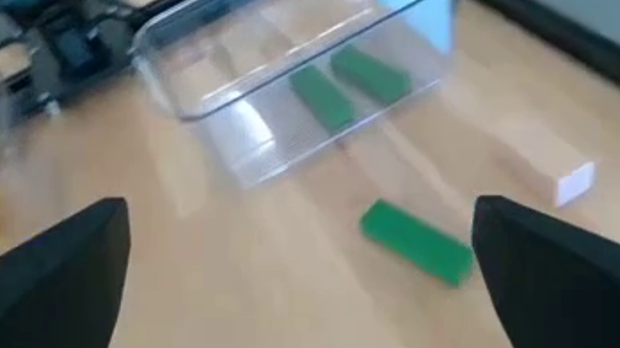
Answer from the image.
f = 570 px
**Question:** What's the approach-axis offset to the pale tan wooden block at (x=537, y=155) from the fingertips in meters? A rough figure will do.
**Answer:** 0.24

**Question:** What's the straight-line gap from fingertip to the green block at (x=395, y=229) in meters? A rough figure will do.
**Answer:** 0.30

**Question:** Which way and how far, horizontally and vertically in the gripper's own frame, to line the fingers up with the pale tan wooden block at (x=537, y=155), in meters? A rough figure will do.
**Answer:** 0.17 to the right; 0.10 down

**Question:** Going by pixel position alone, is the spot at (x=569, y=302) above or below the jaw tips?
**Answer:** below

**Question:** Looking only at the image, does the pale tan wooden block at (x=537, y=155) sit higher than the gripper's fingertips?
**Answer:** yes

